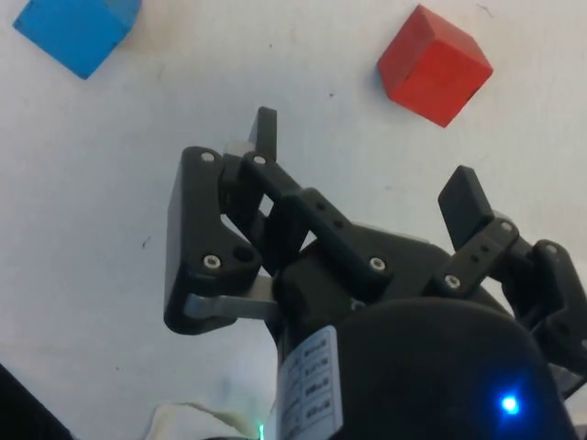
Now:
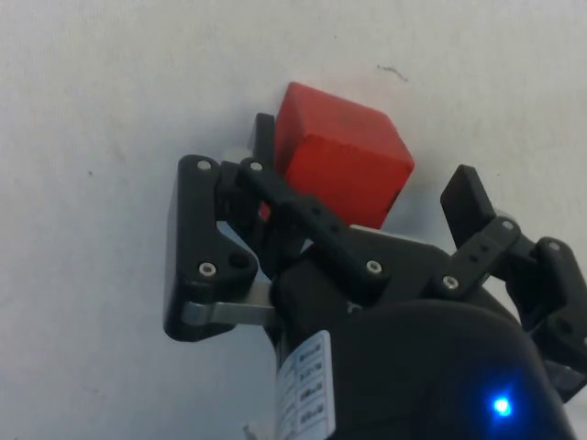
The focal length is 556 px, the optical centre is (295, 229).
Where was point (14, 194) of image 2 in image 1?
[218, 51]
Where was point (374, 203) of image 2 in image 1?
[462, 93]
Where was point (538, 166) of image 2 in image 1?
[562, 94]
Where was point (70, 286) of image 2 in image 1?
[230, 125]
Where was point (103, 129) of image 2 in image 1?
[289, 16]
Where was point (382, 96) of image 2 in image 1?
[474, 25]
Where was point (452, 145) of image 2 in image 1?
[510, 68]
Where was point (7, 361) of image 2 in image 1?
[169, 173]
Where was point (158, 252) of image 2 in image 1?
[295, 111]
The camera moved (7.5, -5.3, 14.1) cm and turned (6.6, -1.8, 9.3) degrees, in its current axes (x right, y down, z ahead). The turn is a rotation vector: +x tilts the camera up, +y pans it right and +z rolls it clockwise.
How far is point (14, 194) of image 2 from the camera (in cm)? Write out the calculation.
Match in image 1: (218, 51)
Lens distortion: small
Corrected for the turn = (218, 51) rotated by (-6.6, 1.8, -9.3) degrees = (216, 132)
Parallax in x = 216 - 14 = 202 px
Pixels from centre = 216 - 295 = -79 px
Depth = (focal length * move right - pixels from centre * move ahead) / parallax = (556 * 7.5 - (-79) * 14.1) / 202 = (4170 - (-1113.9)) / 202 = 5283.9 / 202 = 26.2 cm
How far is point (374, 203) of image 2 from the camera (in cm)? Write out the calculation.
Match in image 1: (462, 93)
Lens distortion: small
Corrected for the turn = (462, 93) rotated by (-6.6, 1.8, -9.3) degrees = (458, 132)
Parallax in x = 458 - 374 = 84 px
Pixels from centre = 458 - 295 = 163 px
Depth = (focal length * move right - pixels from centre * move ahead) / parallax = (556 * 7.5 - 163 * 14.1) / 84 = (4170 - 2298.3) / 84 = 1871.7 / 84 = 22.3 cm
